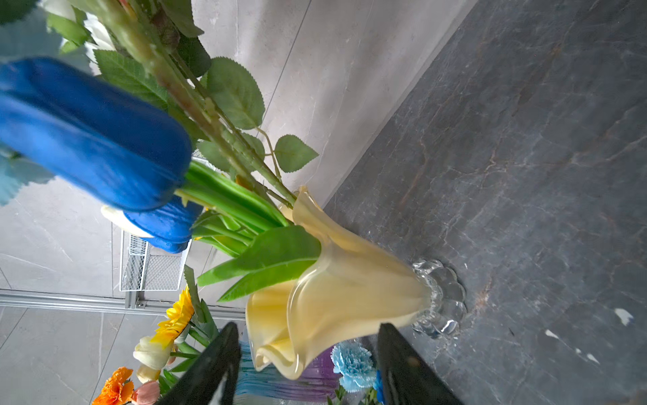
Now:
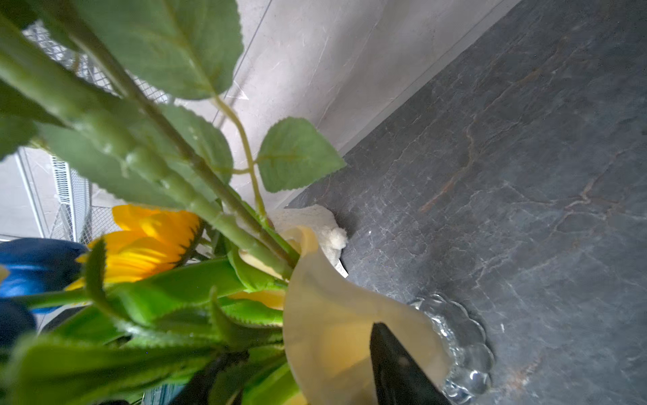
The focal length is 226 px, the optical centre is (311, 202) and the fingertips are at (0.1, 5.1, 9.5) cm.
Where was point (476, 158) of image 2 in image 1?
[429, 157]
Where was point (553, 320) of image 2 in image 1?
[493, 247]
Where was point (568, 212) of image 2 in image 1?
[486, 173]
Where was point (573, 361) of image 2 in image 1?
[509, 270]
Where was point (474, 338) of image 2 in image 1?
[449, 280]
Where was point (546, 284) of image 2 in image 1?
[484, 224]
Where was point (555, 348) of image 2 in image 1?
[498, 266]
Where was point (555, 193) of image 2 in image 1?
[476, 164]
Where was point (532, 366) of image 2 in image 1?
[488, 284]
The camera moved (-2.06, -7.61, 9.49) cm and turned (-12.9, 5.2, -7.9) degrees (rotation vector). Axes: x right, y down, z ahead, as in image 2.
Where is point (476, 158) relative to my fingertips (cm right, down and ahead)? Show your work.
Match in image 1: (429, 157)
Lens distortion: small
With the camera's turn undone = (429, 157) rotated by (12.9, -5.2, 7.9) degrees = (419, 120)
Shift in x = 419 - 476 = -57 px
Pixels from centre = 419 - 311 = 108 px
Depth = (focal length · move right - pixels from centre · move ahead) / shift = (226 · (-2.06) - 108 · 9.49) / (-57) = (-465.56 - 1024.92) / (-57) = -1490.48 / (-57) = 26.1 cm
Right of the camera ≈ 19.1 cm
Down from the camera ≈ -4.8 cm
From the fingertips = (right, down, depth) - fingertips = (19.1, -4.8, 26.1) - (0.1, 5.1, 9.5) = (19.0, -9.9, 16.6) cm
Between the fingers? no
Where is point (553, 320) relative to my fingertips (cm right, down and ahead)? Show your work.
Match in image 1: (493, 247)
Lens distortion: small
With the camera's turn undone = (493, 247) rotated by (12.9, -5.2, 7.9) degrees = (453, 215)
Shift in y = 215 - 320 = -105 px
Pixels from centre = 215 - 202 = 13 px
Depth = (focal length · move down - pixels from centre · move ahead) / shift = (226 · (-7.61) - 13 · 9.49) / (-105) = (-1719.86 - 123.37) / (-105) = -1843.23 / (-105) = 17.6 cm
Right of the camera ≈ 18.8 cm
Down from the camera ≈ 8.5 cm
From the fingertips = (right, down, depth) - fingertips = (18.8, 8.5, 17.6) - (0.1, 5.1, 9.5) = (18.7, 3.4, 8.1) cm
Between the fingers? no
